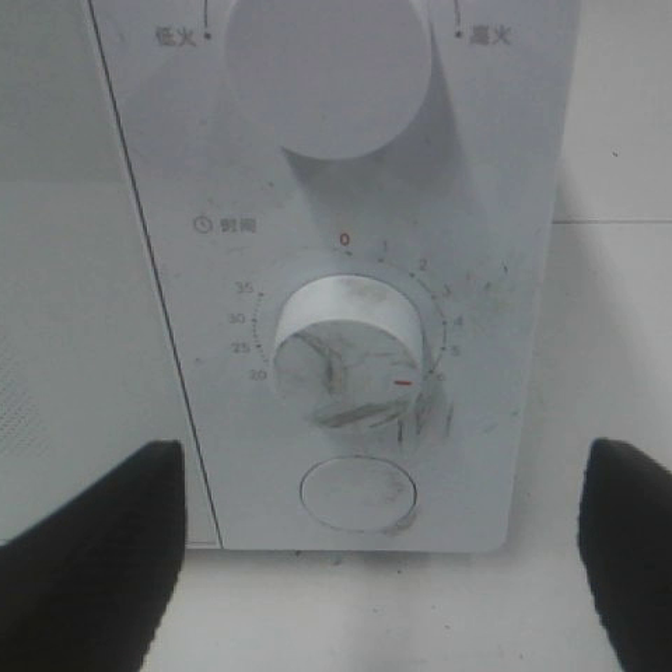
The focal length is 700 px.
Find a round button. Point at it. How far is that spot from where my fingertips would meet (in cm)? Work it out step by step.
Where the fingertips would meet: at (387, 490), depth ≈ 12.0 cm
Round button: at (353, 493), depth ≈ 21.5 cm
Ahead = object depth - fingertip depth = 21.5 - 12.0 = 9.5 cm
Right of the fingertips ≈ -1.0 cm
Down from the fingertips ≈ 2.6 cm
Total distance = sqrt(ahead^2 + right^2 + down^2) = sqrt(9.5^2 + (-1.0)^2 + 2.6^2) = 9.9 cm
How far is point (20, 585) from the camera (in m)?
0.074
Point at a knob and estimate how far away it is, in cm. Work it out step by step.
Position in the image: (328, 73)
Opposite edges: (231, 79), (429, 79)
Size in the image = 429 - 231 = 198 px
True size ≈ 3.5 cm
Distance = focal length * true size / size in the image = 700 * 3.5 / 198 = 12.4 cm
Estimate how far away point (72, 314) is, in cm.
17.8
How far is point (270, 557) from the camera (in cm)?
25.1
